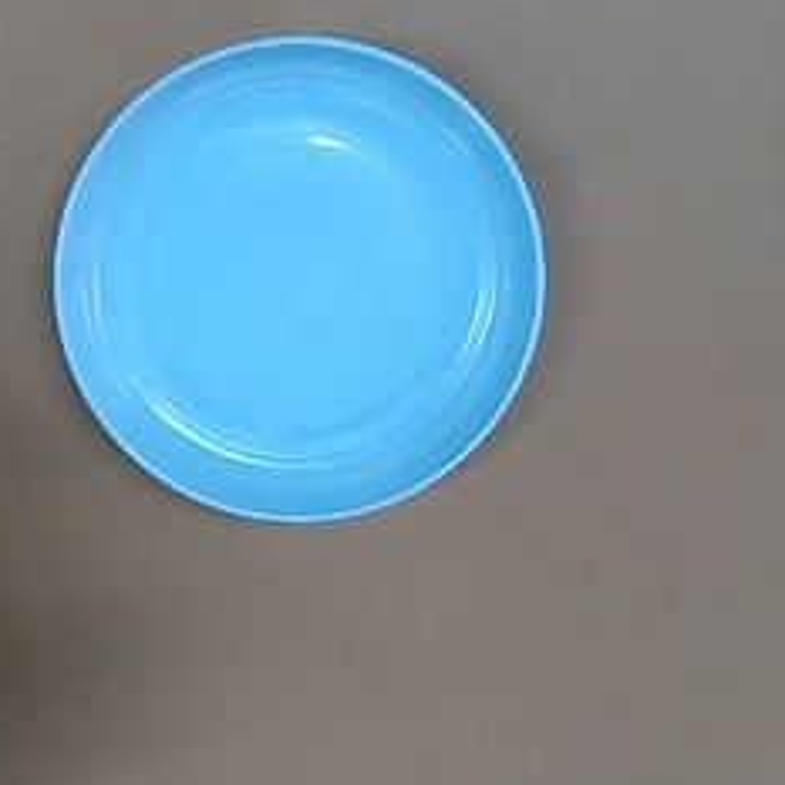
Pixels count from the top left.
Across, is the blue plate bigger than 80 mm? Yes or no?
Yes.

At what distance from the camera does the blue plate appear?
I'd estimate 542 mm.

